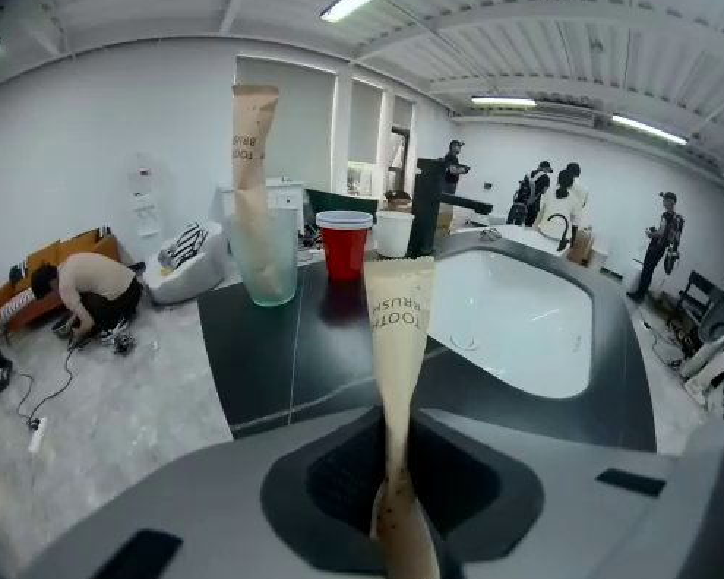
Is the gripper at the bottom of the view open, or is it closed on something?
The gripper appears to be closed on a paper packet.
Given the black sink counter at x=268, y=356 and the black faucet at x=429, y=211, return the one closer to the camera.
the black sink counter
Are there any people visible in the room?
Yes, several people.
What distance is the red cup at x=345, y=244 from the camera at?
31 centimetres
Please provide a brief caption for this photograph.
Gripper holding a toothbrush packet beside a sink
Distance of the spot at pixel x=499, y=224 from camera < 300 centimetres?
no
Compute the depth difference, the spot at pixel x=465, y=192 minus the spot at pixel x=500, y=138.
109 centimetres
